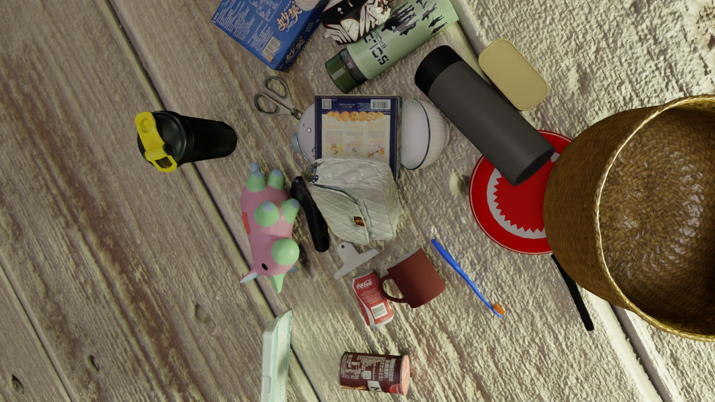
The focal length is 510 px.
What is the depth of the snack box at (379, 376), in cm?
95.0
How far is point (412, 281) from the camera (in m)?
0.872
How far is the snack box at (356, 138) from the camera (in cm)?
87.0
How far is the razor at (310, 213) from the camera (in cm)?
96.2
